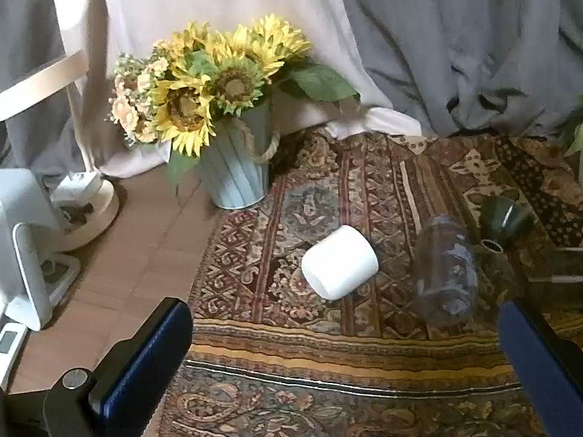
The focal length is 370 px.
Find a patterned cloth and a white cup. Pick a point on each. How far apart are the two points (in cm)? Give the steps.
Patterned cloth: at (349, 419), depth ≈ 29.6 cm
White cup: at (340, 270), depth ≈ 38.8 cm
Gap in the image plane ≈ 12.6 cm
Depth gap = 38.8 − 29.6 = 9.2 cm
Total distance = √(gap in the image plane² + depth gap²) = √(12.6² + 9.2²) = 15.6 cm
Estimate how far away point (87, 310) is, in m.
0.399
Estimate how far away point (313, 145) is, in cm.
67.7
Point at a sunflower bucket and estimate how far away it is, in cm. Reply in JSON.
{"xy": [237, 161], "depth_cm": 50.4}
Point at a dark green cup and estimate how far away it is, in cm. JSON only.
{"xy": [506, 216], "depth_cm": 43.2}
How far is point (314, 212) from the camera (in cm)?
54.5
